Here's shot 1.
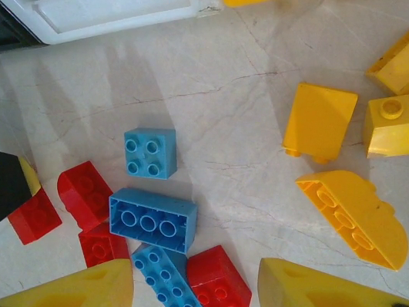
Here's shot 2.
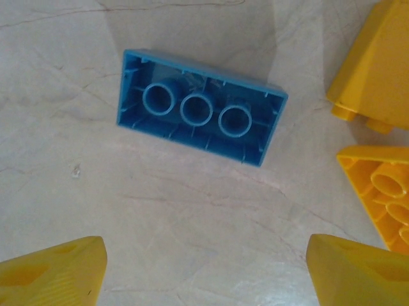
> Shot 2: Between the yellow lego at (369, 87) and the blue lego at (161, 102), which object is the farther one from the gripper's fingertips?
the yellow lego
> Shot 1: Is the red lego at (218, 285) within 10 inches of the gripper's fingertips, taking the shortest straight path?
yes
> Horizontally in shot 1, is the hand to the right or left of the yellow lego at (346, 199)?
left
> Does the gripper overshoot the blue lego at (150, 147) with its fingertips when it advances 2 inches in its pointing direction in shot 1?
no
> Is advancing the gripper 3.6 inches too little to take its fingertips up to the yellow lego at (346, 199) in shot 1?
no
